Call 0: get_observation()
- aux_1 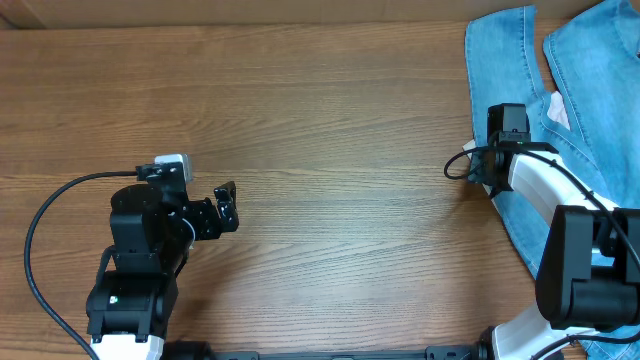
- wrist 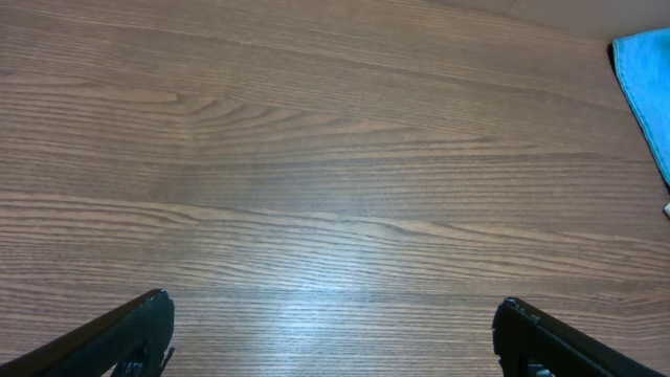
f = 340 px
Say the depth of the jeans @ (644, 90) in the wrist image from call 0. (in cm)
54.8 cm
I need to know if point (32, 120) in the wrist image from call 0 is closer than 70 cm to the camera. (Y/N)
Y
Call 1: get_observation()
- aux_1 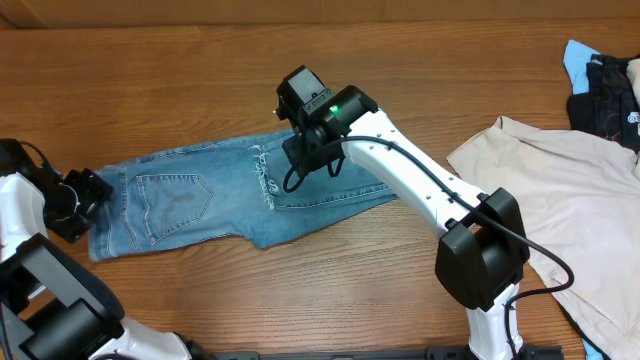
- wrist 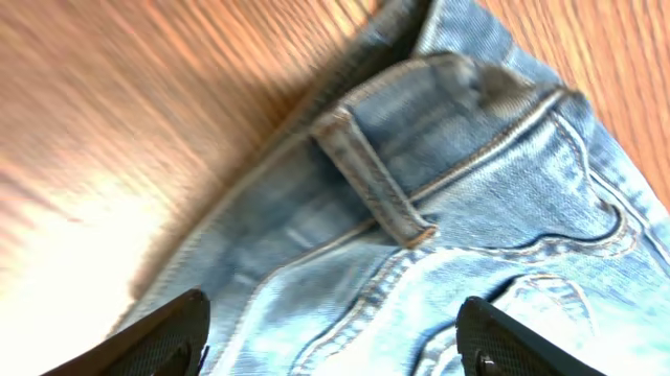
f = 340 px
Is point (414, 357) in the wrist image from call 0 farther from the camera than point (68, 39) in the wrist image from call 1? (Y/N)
Y
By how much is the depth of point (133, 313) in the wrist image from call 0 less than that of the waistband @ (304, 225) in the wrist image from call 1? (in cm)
6.6 cm
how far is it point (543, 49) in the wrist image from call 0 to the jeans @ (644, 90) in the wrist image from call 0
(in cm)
17.8 cm
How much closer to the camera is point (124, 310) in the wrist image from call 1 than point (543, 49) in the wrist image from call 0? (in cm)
39.5 cm
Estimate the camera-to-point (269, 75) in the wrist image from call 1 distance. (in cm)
12.9 cm
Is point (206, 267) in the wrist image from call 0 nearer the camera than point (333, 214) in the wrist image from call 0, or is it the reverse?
point (206, 267) in the wrist image from call 0
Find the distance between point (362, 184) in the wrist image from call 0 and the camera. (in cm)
35.6 cm
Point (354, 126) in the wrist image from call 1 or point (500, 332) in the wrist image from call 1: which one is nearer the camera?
point (500, 332) in the wrist image from call 1
